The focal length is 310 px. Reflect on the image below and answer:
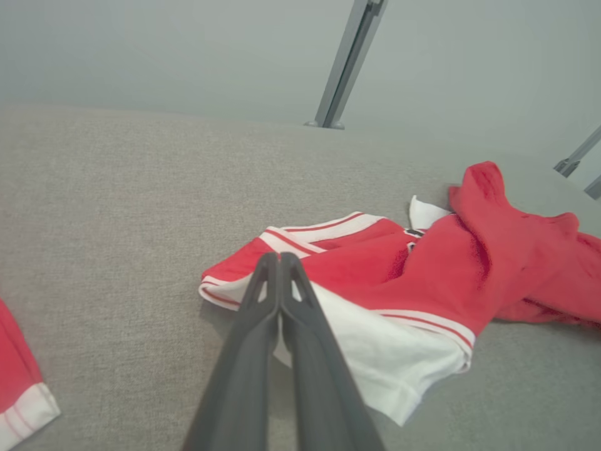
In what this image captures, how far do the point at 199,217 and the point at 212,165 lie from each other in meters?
0.076

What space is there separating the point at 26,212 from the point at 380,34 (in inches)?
27.01

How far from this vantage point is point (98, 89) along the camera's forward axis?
53.7 centimetres

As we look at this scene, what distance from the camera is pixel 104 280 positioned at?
0.600ft

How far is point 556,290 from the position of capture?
247mm

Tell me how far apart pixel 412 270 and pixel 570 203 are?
1.487 feet

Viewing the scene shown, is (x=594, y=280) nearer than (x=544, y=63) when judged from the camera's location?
Yes

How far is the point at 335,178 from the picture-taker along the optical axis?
334 mm

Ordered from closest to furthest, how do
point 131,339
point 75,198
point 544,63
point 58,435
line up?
point 58,435
point 131,339
point 75,198
point 544,63

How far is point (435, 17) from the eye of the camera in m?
0.652

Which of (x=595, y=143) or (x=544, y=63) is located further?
(x=595, y=143)

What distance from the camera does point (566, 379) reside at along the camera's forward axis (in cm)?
23.5

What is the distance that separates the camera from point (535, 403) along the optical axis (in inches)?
8.39

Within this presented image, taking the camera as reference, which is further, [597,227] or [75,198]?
[597,227]

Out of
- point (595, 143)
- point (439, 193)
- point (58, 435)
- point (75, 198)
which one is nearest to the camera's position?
point (58, 435)

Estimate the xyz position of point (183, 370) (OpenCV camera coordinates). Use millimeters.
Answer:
(-64, 80, 162)

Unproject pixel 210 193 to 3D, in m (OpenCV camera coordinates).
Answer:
(-0.078, -0.028, 0.264)

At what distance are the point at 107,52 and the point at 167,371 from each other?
568mm

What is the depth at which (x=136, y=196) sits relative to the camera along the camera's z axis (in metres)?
0.239

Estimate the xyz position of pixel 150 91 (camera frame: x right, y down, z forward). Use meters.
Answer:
(-0.282, -0.253, 0.571)

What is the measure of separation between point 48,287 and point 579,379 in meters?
0.387

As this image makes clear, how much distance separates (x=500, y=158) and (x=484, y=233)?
15.45 inches

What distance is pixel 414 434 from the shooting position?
0.578 feet
